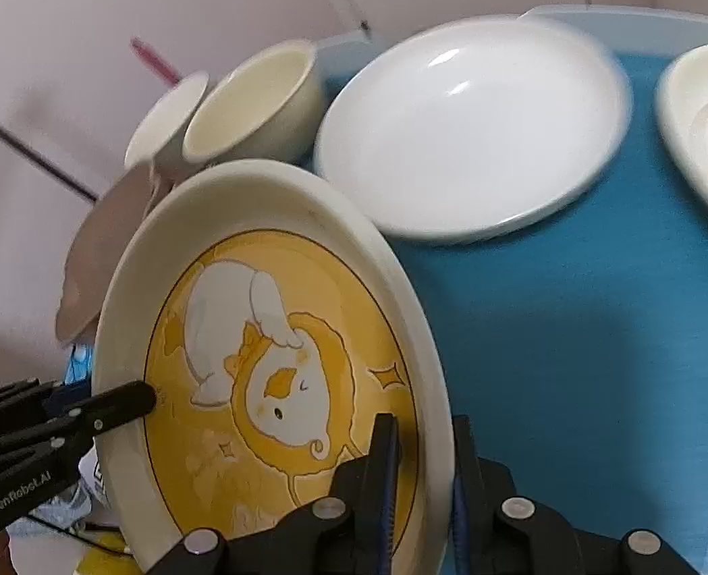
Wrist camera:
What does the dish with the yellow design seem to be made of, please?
Glazed ceramic or something similar
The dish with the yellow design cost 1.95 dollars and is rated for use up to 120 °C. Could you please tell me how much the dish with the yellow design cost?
The dish with the yellow design cost 1.95 dollars.
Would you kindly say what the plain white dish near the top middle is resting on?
A blue surface
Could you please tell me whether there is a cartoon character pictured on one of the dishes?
Yes, one of the dishes has a cartoon character on it.
What's the depth of the plain white plate @ (469, 126) in this frame, in centimetres? Digits only.
24
